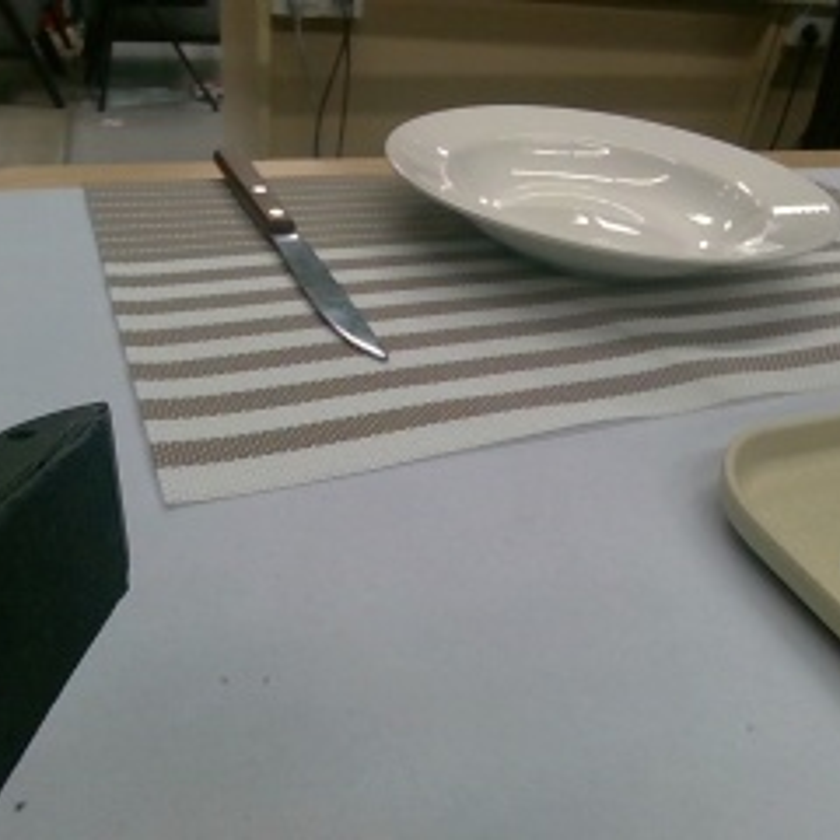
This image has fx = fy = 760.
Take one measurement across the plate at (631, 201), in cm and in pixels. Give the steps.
Physical size ≈ 19.5 cm
Edges: (391, 159), (836, 233)
Apparent size = √((836 − 391)² + (233 − 159)²) = 451 px
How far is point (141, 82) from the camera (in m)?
3.029
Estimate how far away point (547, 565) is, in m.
0.196
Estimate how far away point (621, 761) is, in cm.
15.4
